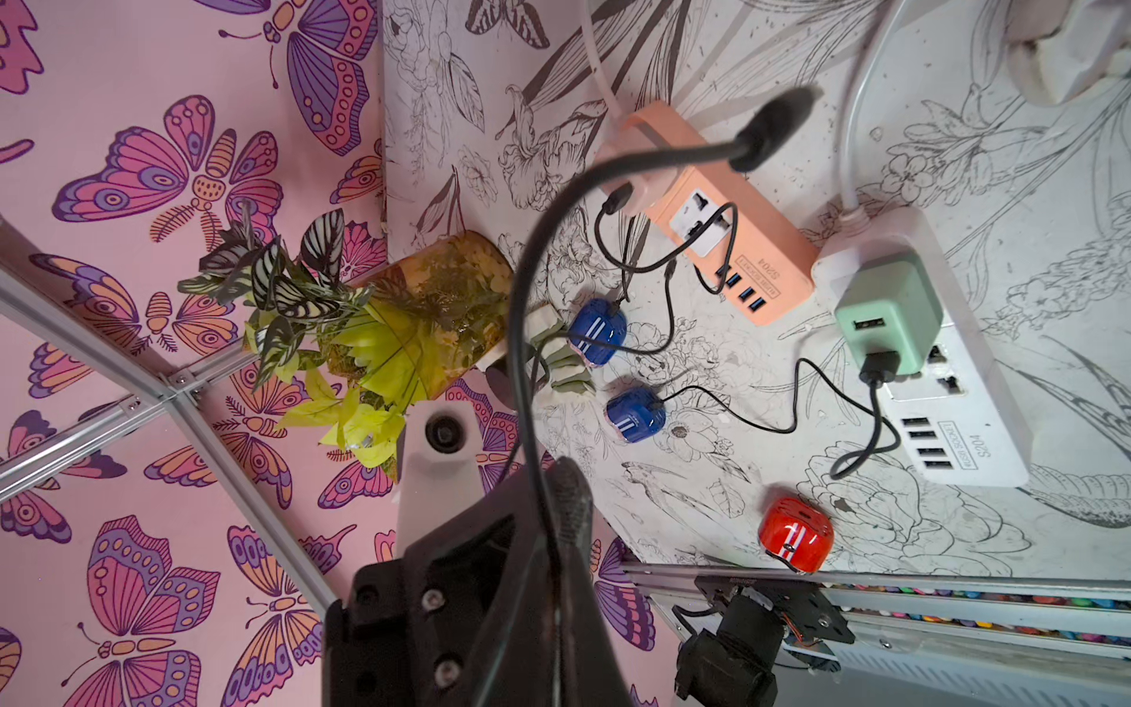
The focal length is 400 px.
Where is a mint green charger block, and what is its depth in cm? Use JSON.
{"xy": [888, 311], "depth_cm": 17.8}
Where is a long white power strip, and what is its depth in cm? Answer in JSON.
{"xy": [954, 429], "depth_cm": 22.8}
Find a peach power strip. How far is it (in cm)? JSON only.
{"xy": [743, 247], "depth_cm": 25.5}
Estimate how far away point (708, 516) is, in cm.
49.8
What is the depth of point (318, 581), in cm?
60.0
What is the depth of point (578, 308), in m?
0.453
